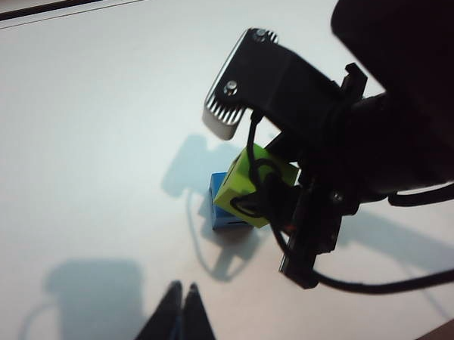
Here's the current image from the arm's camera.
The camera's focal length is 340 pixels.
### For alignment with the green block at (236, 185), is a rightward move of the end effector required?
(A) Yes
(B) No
A

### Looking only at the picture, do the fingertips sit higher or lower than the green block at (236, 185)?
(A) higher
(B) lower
B

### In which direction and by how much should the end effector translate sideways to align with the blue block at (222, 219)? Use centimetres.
1.2 centimetres right.

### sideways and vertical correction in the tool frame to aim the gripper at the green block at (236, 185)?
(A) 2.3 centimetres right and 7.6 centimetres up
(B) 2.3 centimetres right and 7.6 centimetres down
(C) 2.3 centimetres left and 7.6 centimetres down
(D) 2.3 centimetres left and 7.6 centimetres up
B

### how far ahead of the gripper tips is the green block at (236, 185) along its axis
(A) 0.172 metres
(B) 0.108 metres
A

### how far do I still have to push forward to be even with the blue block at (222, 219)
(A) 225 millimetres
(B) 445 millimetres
A

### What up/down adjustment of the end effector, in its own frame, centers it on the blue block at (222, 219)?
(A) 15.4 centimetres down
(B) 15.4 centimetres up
A

